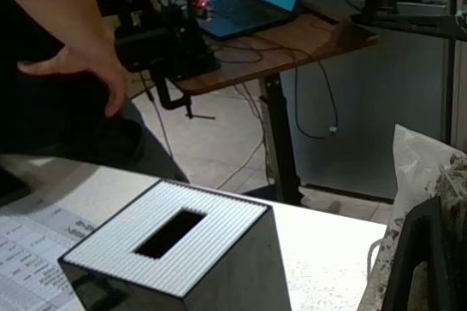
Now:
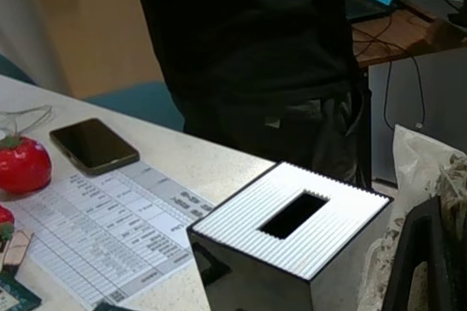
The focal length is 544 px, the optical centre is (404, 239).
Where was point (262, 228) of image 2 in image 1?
[136, 250]
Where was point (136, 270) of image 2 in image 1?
[28, 307]
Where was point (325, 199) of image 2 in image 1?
[202, 214]
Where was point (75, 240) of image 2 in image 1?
out of view
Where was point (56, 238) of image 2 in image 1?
out of view
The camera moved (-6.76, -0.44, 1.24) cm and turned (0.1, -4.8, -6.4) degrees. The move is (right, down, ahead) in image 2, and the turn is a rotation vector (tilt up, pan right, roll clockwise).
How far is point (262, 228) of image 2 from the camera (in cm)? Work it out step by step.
Same point in image 1: (136, 250)
Lens distortion: small
Without the rotation = (136, 250) rotated by (-0.1, 4.8, 6.4) degrees = (191, 224)
Parallax in x = 191 - 262 = -71 px
Pixels from centre = 191 - 404 = -213 px
Depth = (focal length × move right - pixels from centre × move ahead) / parallax = (544 × (-6.76) - (-213) × 1.24) / (-71) = (-3677.44 - (-264.12)) / (-71) = -3413.32 / (-71) = 48.1 cm
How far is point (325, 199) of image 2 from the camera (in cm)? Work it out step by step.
Same point in image 1: (202, 214)
Lens distortion: small
Without the rotation = (202, 214) rotated by (-0.1, 4.8, 6.4) degrees = (256, 196)
Parallax in x = 256 - 325 = -69 px
Pixels from centre = 256 - 404 = -148 px
Depth = (focal length × move right - pixels from centre × move ahead) / parallax = (544 × (-6.76) - (-148) × 1.24) / (-69) = (-3677.44 - (-183.52)) / (-69) = -3493.92 / (-69) = 50.6 cm
